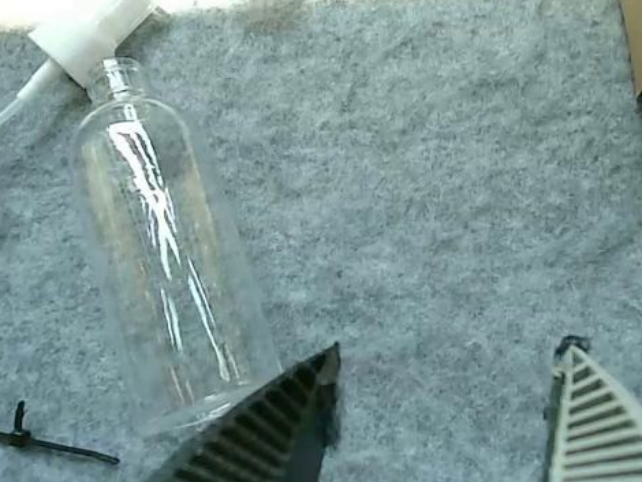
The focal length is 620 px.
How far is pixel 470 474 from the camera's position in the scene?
0.170m

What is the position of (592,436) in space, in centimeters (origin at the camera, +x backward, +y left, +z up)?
(-9.6, -4.4, -3.2)

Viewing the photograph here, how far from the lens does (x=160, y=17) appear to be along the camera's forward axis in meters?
0.228

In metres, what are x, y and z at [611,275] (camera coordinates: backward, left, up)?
(-0.176, -0.085, -0.010)

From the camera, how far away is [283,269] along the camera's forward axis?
0.195m

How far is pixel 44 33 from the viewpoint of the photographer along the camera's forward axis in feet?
0.689

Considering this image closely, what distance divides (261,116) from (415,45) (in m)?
0.056

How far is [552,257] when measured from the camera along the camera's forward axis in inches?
7.09

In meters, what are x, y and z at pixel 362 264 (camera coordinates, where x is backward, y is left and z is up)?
(-0.191, -0.013, -0.007)

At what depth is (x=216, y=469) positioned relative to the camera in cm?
9.6

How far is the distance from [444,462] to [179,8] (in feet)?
0.580

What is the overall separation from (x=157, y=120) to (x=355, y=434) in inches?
4.34

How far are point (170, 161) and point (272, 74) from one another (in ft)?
0.160

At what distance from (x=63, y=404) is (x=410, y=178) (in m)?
0.132

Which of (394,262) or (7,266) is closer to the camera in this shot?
(394,262)

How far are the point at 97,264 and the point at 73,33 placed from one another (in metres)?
0.076

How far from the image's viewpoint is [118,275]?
0.205 metres

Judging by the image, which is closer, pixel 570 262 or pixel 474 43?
pixel 570 262

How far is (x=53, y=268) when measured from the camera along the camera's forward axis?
8.35 inches

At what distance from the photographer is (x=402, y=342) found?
18.3 cm

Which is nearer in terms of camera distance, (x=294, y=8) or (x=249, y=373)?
(x=249, y=373)
